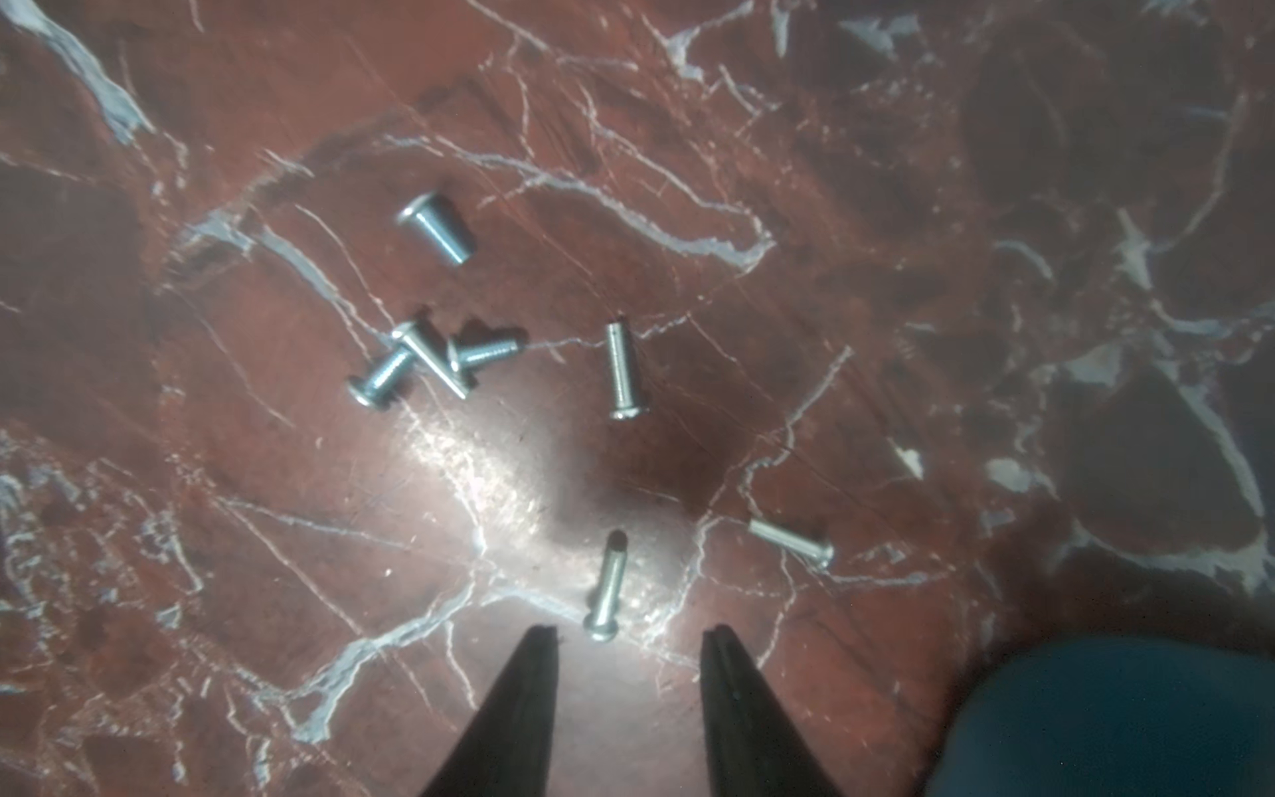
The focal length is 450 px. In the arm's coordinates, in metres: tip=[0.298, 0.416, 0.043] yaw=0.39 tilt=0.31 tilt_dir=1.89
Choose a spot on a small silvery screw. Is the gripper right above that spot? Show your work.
Small silvery screw: pixel (817, 552)
Where the gripper would land: (628, 571)
Gap right in the image ≈ 0.049 m
Gap up in the image ≈ 0.009 m
Image right, in the arm's axes = (cos(yaw), sin(yaw)) = (cos(0.39), sin(0.39)) = (0.925, 0.380)
Image up, in the arm's axes = (-sin(yaw), cos(yaw)) = (-0.380, 0.925)
Move = gap right × image right + gap up × image up = 0.049 × (0.925, 0.380) + 0.009 × (-0.380, 0.925) = (0.042, 0.027) m
New position = tip + move = (0.298, 0.416) + (0.042, 0.027) = (0.340, 0.443) m
Distance to move = √(0.042² + 0.027²) = 0.050 m
Lined up (within 0.02 m)? 0.050 ≥ 0.02, so no
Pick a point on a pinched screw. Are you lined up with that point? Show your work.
Pinched screw: pixel (599, 623)
Where the gripper would land: (628, 571)
Gap right in the image ≈ -0.007 m
Gap up in the image ≈ -0.015 m
Image right, in the arm's axes = (cos(yaw), sin(yaw)) = (cos(0.39), sin(0.39)) = (0.925, 0.380)
Image up, in the arm's axes = (-sin(yaw), cos(yaw)) = (-0.380, 0.925)
Move = gap right × image right + gap up × image up = -0.007 × (0.925, 0.380) + (-0.015) × (-0.380, 0.925) = (-0.001, -0.017) m
New position = tip + move = (0.298, 0.416) + (-0.001, -0.017) = (0.297, 0.399) m
Distance to move = √((-0.001)² + (-0.017)²) = 0.017 m
Lined up (within 0.02 m)? 0.017 < 0.02, so yes
